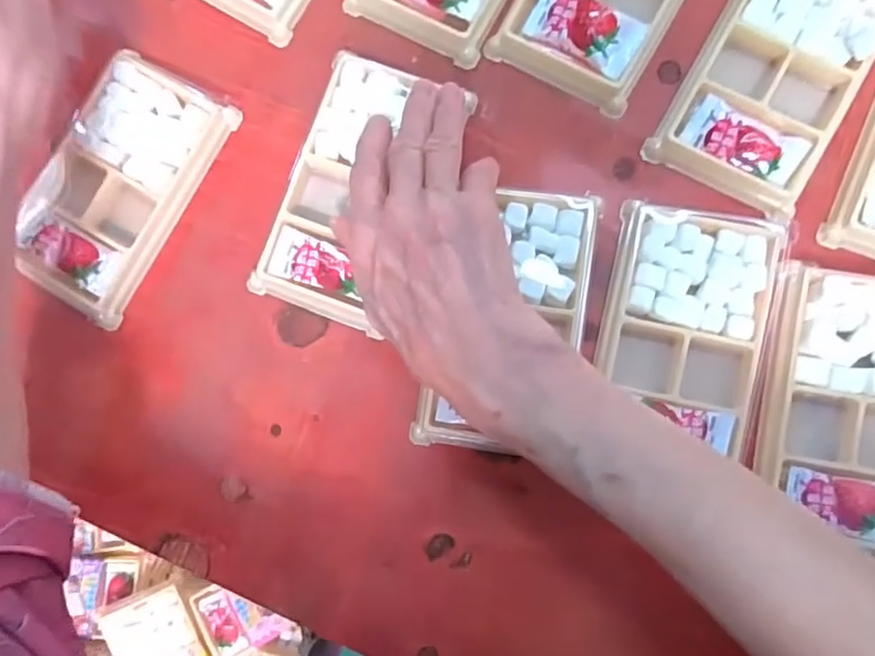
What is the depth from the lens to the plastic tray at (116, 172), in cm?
32.5
